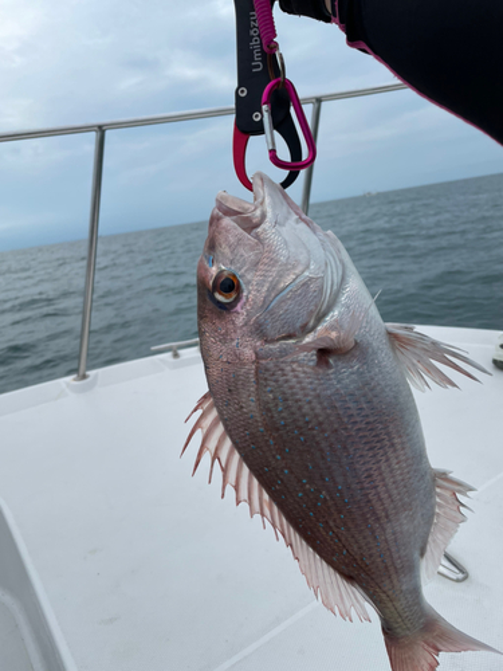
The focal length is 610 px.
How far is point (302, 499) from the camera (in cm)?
46.2
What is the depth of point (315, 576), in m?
0.488
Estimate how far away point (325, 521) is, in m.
0.463
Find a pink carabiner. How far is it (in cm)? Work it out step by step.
Location: (301, 124)
Edge pixels: (274, 79), (298, 169)
Apparent span = √((298 - 274)² + (169 - 79)²) = 93 px
Physical span ≈ 6.4 cm
Depth = focal length · physical span / apparent span = 610 · 6.4 / 93 = 42.0 cm
